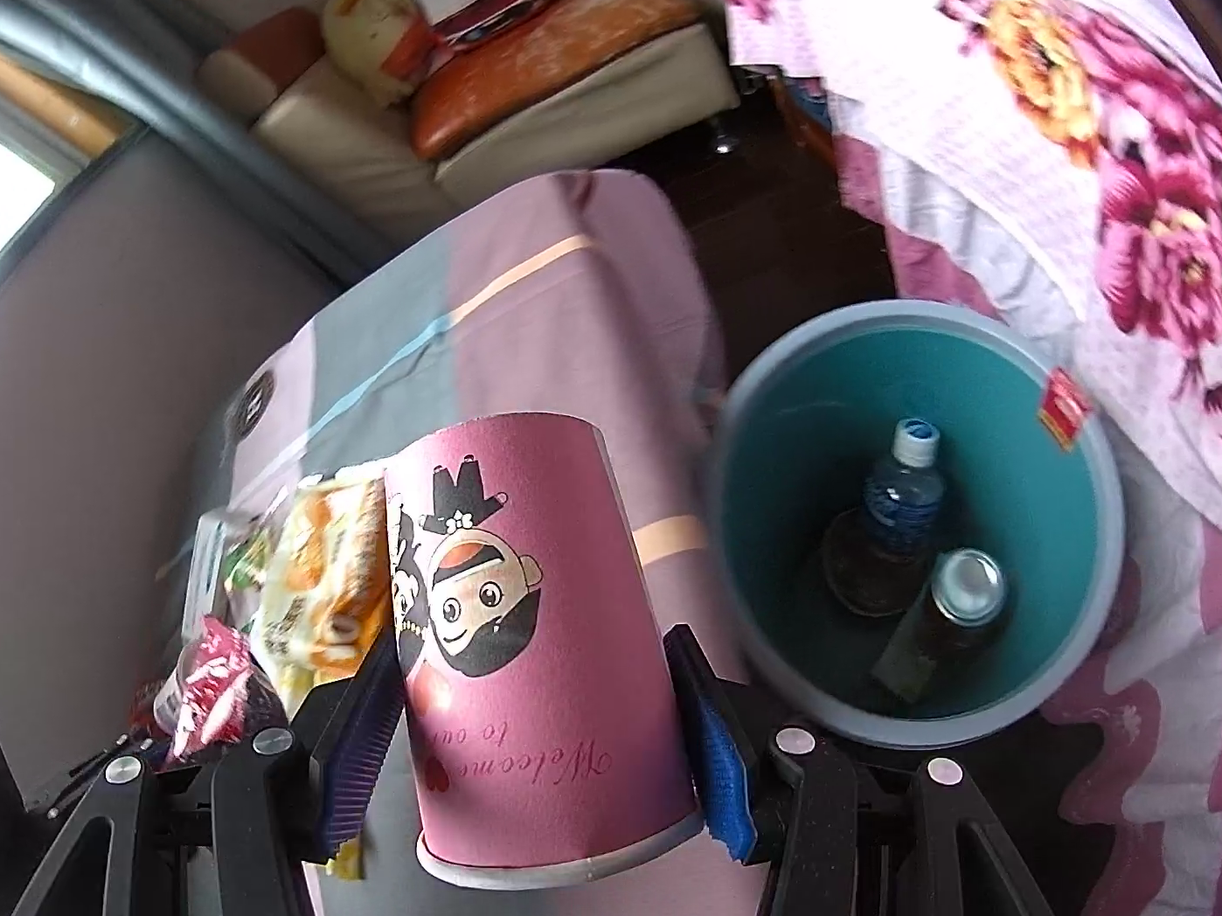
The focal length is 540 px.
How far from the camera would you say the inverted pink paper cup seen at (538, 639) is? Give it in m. 0.087 m
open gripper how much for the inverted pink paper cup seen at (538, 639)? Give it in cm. 4.9 cm
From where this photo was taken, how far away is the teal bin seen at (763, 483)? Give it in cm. 30.3 cm
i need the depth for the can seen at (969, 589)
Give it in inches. 10.0 in
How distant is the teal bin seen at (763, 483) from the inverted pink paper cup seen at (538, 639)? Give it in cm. 25.8 cm
